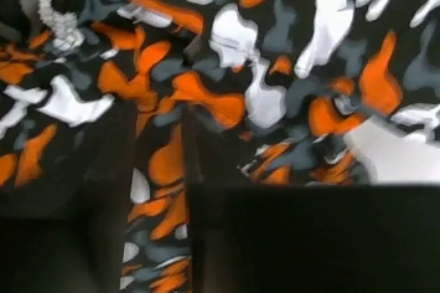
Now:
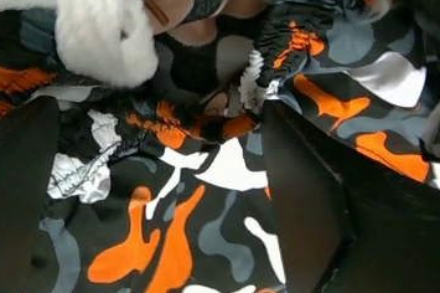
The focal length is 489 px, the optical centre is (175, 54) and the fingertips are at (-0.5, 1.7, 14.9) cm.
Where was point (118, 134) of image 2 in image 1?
out of view
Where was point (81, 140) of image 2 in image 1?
out of view
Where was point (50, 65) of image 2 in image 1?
out of view
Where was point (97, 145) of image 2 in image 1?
out of view
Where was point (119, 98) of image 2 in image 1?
out of view
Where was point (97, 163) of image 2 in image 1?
out of view
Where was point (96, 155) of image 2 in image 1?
out of view
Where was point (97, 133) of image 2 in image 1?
out of view
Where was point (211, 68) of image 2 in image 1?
[18, 7]
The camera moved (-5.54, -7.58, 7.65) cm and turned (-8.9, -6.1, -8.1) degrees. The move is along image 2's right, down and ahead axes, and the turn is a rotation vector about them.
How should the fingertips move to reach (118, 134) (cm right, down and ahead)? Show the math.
Match in image 1: out of view, so can't triangulate
Depth ~ 15.7 cm
Right of the camera = (x - centre x) * depth / focal length = (118 - 175) * 15.7 / 489 = -1.8 cm
Down from the camera = (y - centre y) * depth / focal length = (134 - 54) * 15.7 / 489 = 2.6 cm
Offset = (right, down, depth) - fingertips = (-1.8, 2.6, 15.7) - (-0.5, 1.7, 14.9) = (-1.3, 0.9, 0.8) cm
Would the fingertips close on that exact spot? maybe
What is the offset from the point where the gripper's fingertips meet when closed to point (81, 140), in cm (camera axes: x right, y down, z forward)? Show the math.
Match in image 1: out of view, so can't triangulate
Depth ~ 15.8 cm
Right of the camera = (x - centre x) * depth / focal length = (81 - 175) * 15.8 / 489 = -3.0 cm
Down from the camera = (y - centre y) * depth / focal length = (140 - 54) * 15.8 / 489 = 2.8 cm
Offset = (right, down, depth) - fingertips = (-3.0, 2.8, 15.8) - (-0.5, 1.7, 14.9) = (-2.5, 1.1, 0.9) cm
Would the fingertips close on that exact spot? maybe
